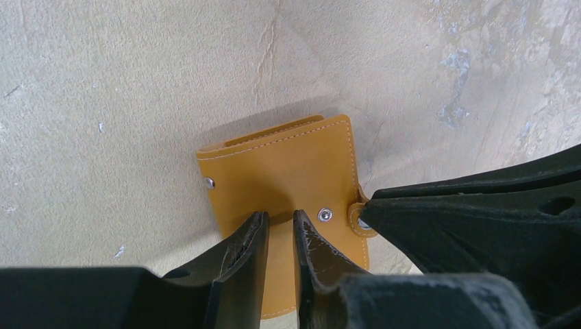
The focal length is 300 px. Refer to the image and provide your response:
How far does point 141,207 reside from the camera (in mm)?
137

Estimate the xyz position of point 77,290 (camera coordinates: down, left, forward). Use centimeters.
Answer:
(1.3, 2.3, 3.1)

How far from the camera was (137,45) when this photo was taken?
121 millimetres

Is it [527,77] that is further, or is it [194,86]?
[527,77]

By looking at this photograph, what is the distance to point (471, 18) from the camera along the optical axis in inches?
8.10

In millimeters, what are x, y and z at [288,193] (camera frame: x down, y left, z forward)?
(13, 3, 150)

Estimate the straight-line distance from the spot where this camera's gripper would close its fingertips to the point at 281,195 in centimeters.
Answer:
1.1

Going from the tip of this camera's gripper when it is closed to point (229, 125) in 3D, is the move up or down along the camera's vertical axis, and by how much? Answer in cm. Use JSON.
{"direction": "up", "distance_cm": 4.6}

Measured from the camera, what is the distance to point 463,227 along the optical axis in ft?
0.383

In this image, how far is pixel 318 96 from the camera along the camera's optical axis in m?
0.165

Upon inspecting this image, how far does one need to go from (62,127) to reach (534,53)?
33.7cm

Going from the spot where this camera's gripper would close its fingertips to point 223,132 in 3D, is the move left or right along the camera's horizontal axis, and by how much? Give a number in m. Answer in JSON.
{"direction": "left", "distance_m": 0.028}

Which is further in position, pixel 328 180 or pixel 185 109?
pixel 328 180

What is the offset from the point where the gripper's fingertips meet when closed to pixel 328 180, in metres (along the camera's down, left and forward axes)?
(-0.018, -0.026, 0.009)

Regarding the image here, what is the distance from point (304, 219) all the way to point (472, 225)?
6.6 cm

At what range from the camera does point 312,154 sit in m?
0.150

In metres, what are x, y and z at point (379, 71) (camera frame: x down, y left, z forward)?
(-0.059, -0.052, 0.180)

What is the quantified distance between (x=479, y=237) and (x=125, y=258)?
156 mm

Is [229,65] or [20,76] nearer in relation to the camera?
[20,76]

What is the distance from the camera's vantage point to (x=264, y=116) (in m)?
0.154

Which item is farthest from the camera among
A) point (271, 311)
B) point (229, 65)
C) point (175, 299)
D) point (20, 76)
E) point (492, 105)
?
point (492, 105)

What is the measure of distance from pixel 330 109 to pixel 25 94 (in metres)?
0.136

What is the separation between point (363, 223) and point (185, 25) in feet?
0.441

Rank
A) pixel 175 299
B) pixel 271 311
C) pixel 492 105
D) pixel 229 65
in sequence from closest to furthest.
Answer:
pixel 175 299, pixel 229 65, pixel 271 311, pixel 492 105

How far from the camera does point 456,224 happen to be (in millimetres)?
118

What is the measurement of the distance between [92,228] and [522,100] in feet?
1.091

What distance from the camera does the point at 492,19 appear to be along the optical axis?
0.216m
